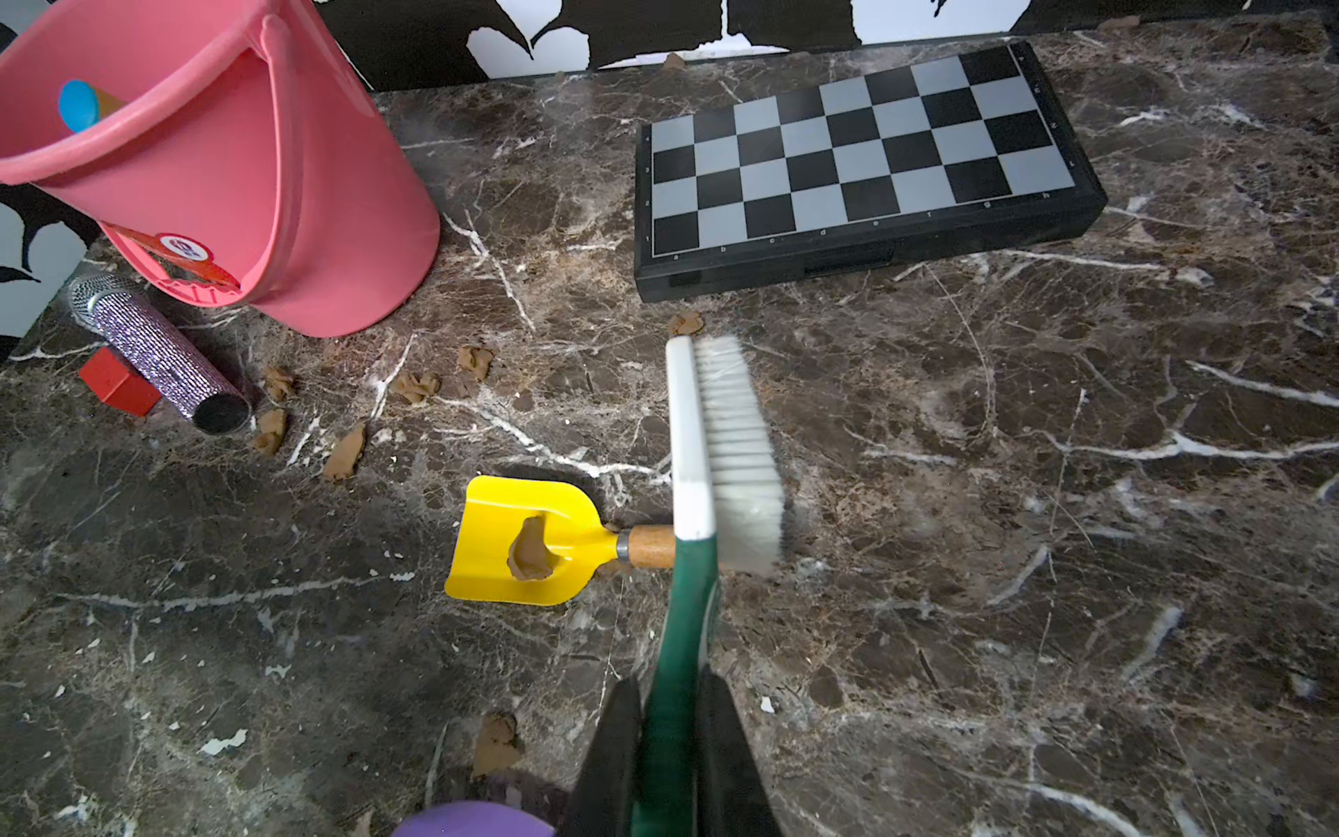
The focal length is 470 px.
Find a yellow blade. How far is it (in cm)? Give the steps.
Position in the image: (504, 501)
Opposite edges: (458, 536), (616, 550)
Size in pixels = √((616 − 458)² + (550 − 536)²) = 159 px
Actual size ≈ 9.9 cm
Depth = focal length × actual size ÷ size in pixels = 470 × 9.9 ÷ 159 = 29.3 cm
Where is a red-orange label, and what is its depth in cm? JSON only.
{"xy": [174, 248], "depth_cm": 28.6}
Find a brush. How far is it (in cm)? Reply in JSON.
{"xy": [727, 480], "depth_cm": 11.9}
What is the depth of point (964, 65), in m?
0.329
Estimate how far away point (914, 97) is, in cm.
32.7
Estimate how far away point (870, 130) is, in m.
0.324
